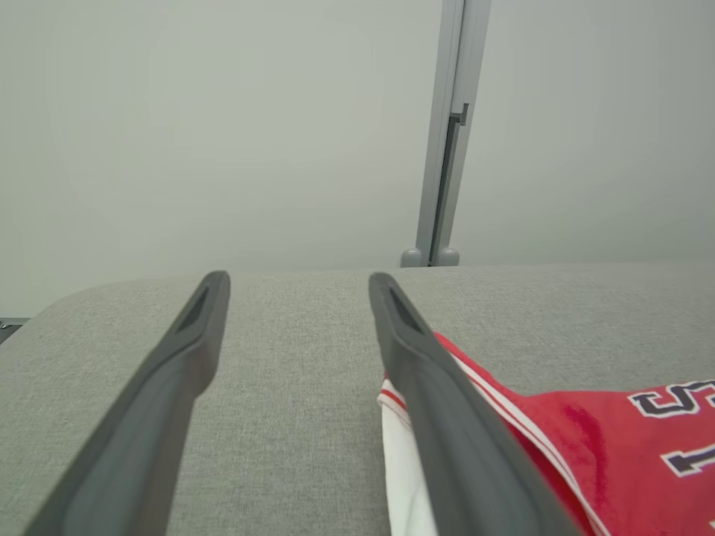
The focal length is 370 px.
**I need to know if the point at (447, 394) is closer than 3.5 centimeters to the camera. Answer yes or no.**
no

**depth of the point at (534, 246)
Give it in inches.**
~29.4 inches

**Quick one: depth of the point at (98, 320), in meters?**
~0.328 meters

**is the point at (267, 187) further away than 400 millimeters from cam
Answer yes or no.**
yes

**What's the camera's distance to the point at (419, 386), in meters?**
~0.076 meters

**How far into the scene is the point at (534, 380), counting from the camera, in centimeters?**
~26.5 centimeters

